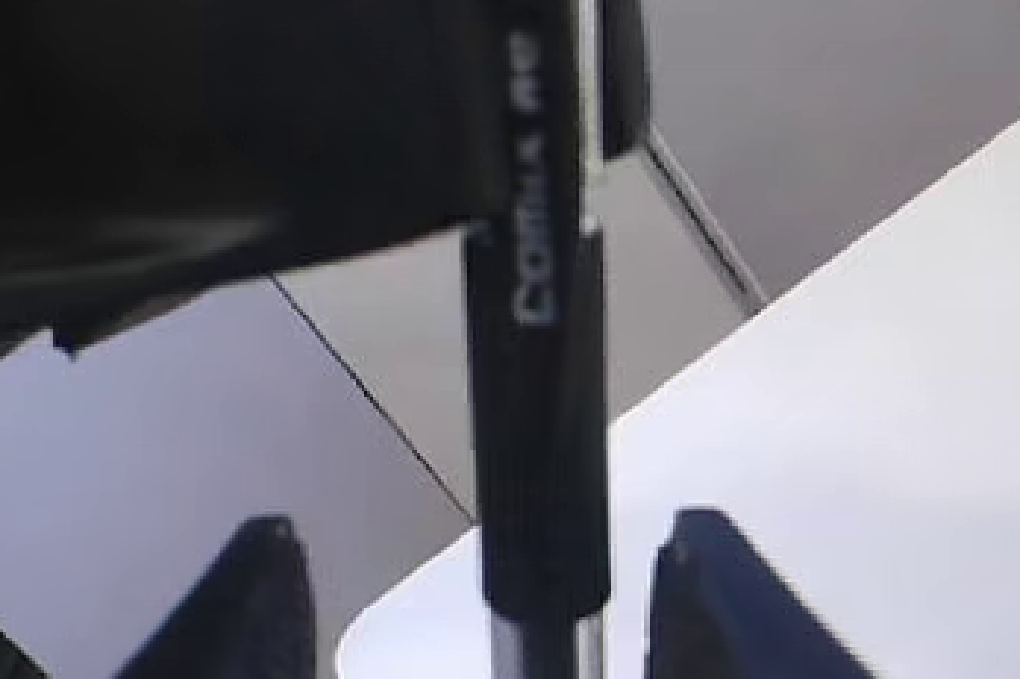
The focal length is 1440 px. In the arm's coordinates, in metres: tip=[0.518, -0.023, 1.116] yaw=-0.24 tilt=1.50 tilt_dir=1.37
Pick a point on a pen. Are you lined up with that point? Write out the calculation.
Pen: pixel (533, 192)
Where the gripper would land if lowered vertically: (468, 555)
Offset right in the picture ≈ 0.023 m
Offset up in the picture ≈ -0.012 m (measured in the arm's xy plane; from this camera angle, the point appears above the landing spot)
Picture right, in the arm's axes = (cos(yaw), sin(yaw)) = (cos(-0.24), sin(-0.24)) = (0.971, -0.238)
Picture up, in the arm's axes = (-sin(yaw), cos(yaw)) = (0.238, 0.971)
Move = offset right · picture right + offset up · picture up = 0.023 · (0.971, -0.238) + (-0.012) · (0.238, 0.971) = (0.019, -0.017) m
Target = tip + move = (0.518, -0.023) + (0.019, -0.017) = (0.537, -0.040) m
Length of the move = √(0.019² + (-0.017)²) = 0.025 m
Lined up (within 0.02 m)? 0.025 ≥ 0.02, so no
